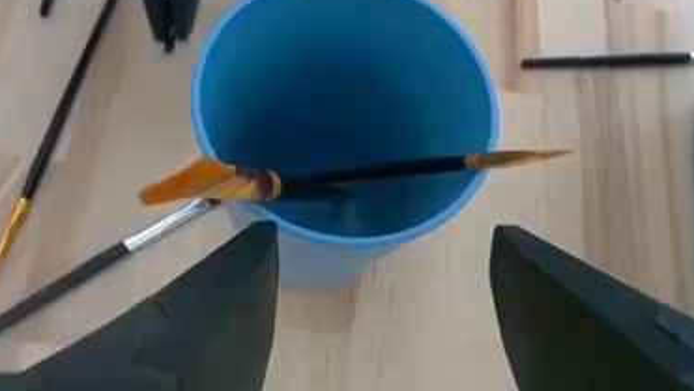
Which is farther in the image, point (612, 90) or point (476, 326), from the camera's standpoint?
point (612, 90)

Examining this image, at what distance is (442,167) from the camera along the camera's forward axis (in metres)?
0.169

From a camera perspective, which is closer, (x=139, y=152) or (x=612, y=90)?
(x=139, y=152)

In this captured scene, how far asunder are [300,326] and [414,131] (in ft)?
0.340

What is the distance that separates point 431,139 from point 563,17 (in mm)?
195

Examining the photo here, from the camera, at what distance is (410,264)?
0.282 meters

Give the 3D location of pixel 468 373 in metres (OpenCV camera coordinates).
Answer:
(0.053, 0.077, 0.269)

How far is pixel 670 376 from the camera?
63 millimetres

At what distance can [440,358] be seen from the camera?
269 millimetres

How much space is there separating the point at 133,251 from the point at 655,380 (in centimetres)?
23.5

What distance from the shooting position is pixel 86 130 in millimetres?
279

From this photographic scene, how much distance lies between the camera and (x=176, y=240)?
0.880 ft

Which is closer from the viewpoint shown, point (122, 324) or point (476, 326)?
point (122, 324)

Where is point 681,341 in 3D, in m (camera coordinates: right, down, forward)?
(0.037, 0.016, 0.069)

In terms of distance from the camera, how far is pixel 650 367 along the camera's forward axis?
66 mm

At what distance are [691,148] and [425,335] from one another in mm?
185

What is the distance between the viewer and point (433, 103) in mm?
199

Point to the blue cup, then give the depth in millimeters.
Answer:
(345,122), 236 millimeters
